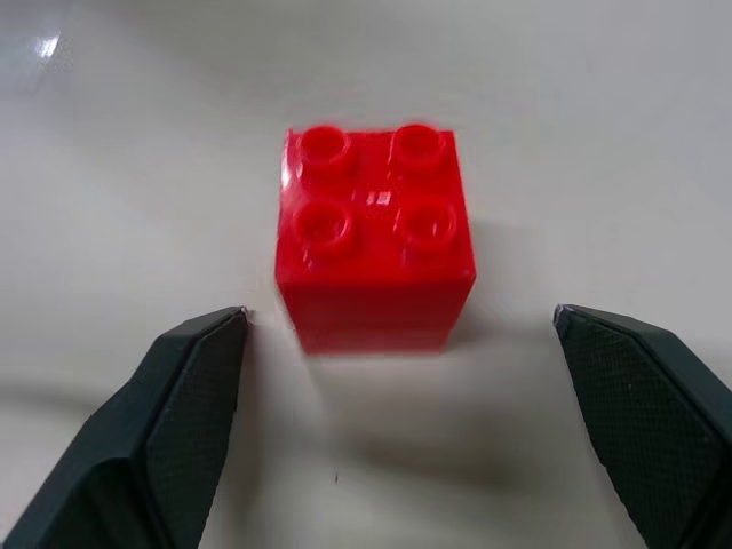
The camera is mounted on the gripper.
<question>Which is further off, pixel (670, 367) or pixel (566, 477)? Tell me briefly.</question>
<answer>Pixel (566, 477) sits farther back.</answer>
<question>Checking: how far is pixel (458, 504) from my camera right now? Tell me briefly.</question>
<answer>Somewhere near 8.7 cm.</answer>
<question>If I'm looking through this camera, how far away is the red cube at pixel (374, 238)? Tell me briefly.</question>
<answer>It's roughly 7.7 cm from the lens.</answer>
